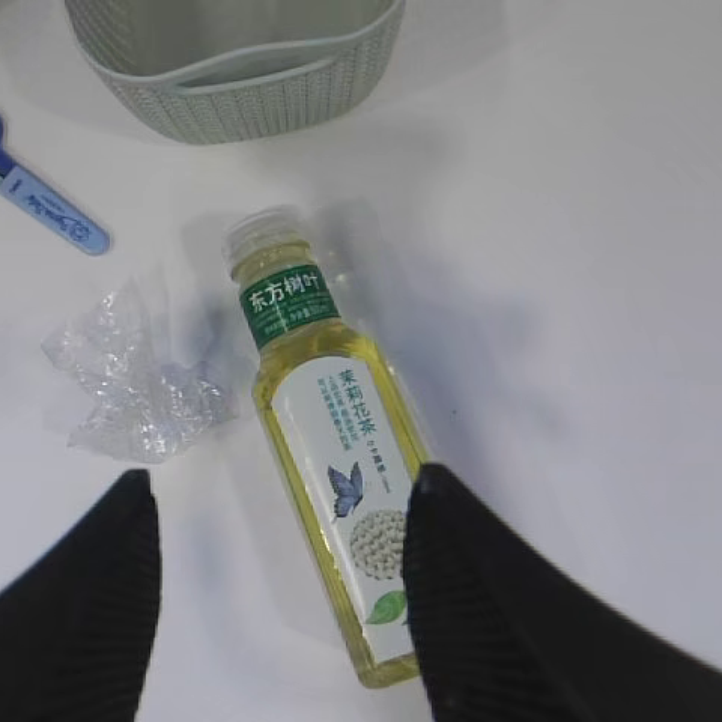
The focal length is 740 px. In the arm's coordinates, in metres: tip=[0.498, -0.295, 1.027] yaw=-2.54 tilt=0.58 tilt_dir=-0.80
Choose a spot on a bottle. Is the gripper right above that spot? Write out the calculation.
Bottle: pixel (339, 427)
Where the gripper would land: (316, 459)
Offset right in the image ≈ 0.009 m
Offset up in the image ≈ 0.013 m
Image right, in the arm's axes = (cos(yaw), sin(yaw)) = (cos(-2.54), sin(-2.54)) = (-0.824, -0.566)
Image up, in the arm's axes = (-sin(yaw), cos(yaw)) = (0.566, -0.824)
Move = offset right * image right + offset up * image up = 0.009 * (-0.824, -0.566) + 0.013 * (0.566, -0.824) = (0.000, -0.016) m
Goal = tip + move = (0.498, -0.295) + (0.000, -0.016) = (0.498, -0.311) m
Distance to move = sqrt(0.000^2 + (-0.016)^2) = 0.016 m
Lined up (within 0.02 m)? 0.016 < 0.02, so yes
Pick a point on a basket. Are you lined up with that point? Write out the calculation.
Basket: pixel (209, 71)
Where the gripper would land: (316, 459)
Offset right in the image ≈ -0.041 m
Offset up in the image ≈ 0.158 m
Image right, in the arm's axes = (cos(yaw), sin(yaw)) = (cos(-2.54), sin(-2.54)) = (-0.824, -0.566)
Image up, in the arm's axes = (-sin(yaw), cos(yaw)) = (0.566, -0.824)
Move = offset right * image right + offset up * image up = -0.041 * (-0.824, -0.566) + 0.158 * (0.566, -0.824) = (0.123, -0.107) m
Goal = tip + move = (0.498, -0.295) + (0.123, -0.107) = (0.621, -0.402) m
Distance to move = sqrt(0.123^2 + (-0.107)^2) = 0.163 m
Lined up (within 0.02 m)? 0.163 >= 0.02, so no
